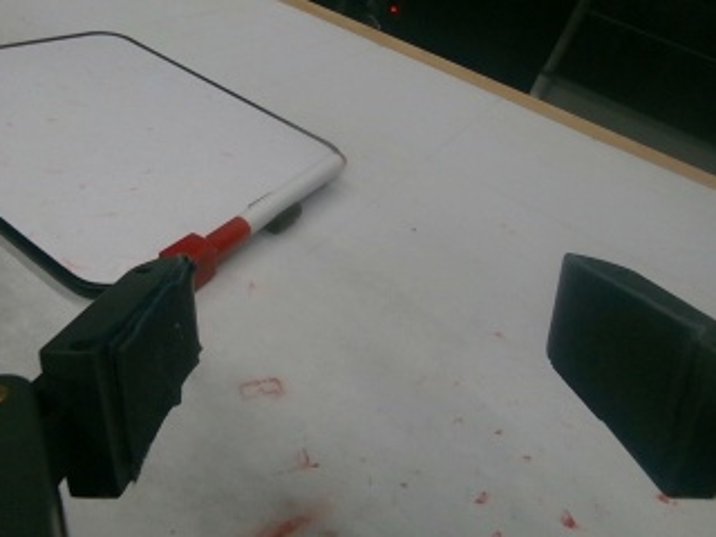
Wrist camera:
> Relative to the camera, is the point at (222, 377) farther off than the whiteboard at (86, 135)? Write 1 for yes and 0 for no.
0
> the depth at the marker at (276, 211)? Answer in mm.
213 millimeters.
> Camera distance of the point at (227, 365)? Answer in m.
0.160 meters.
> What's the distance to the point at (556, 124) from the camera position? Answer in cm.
39.4 centimeters.
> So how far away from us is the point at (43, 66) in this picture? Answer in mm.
268 millimeters.
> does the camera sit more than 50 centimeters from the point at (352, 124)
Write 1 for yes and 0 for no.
0
